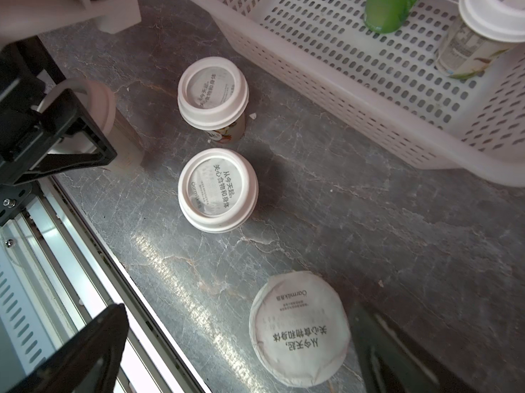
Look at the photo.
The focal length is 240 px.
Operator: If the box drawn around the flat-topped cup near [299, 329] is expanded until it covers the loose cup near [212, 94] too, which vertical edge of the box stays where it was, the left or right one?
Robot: right
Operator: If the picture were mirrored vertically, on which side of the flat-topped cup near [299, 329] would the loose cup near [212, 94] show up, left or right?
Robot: left
